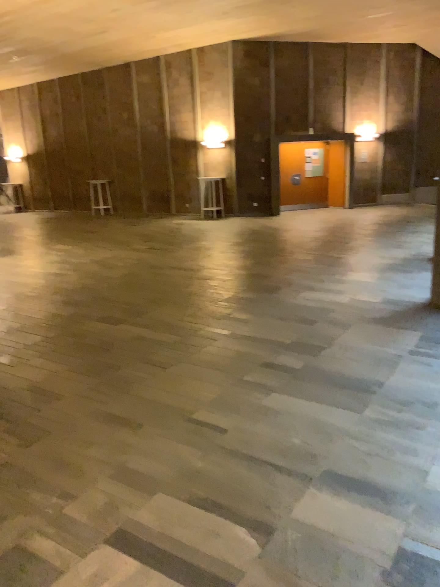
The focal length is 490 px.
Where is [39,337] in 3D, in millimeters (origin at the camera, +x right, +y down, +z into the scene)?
(-1675, 465, 4527)

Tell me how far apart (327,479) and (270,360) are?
1509mm

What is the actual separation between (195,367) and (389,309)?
2.26 m

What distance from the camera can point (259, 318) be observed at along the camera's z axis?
479 centimetres

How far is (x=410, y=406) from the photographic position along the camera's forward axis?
119 inches

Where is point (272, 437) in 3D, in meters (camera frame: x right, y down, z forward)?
(0.30, 0.85, 2.74)

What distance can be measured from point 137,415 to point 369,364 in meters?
1.76

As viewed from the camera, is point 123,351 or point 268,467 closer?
point 268,467

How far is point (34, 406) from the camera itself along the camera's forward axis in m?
3.23

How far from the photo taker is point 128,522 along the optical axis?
213 centimetres

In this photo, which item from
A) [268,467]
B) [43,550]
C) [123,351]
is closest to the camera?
[43,550]

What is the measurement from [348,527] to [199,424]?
1.11 m

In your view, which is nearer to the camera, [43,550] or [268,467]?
[43,550]

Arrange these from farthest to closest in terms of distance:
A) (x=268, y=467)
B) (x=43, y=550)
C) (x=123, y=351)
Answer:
1. (x=123, y=351)
2. (x=268, y=467)
3. (x=43, y=550)

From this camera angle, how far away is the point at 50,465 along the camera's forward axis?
2.56m

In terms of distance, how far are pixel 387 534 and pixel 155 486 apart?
107 centimetres

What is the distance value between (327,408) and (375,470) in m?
0.65

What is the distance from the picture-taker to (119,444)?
2727 millimetres

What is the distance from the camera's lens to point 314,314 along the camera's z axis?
4852 millimetres

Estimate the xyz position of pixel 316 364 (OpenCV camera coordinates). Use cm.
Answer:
(74, 59, 369)

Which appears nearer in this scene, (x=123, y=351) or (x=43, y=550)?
(x=43, y=550)

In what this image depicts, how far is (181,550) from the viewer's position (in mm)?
1954

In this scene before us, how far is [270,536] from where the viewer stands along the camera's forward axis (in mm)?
2010
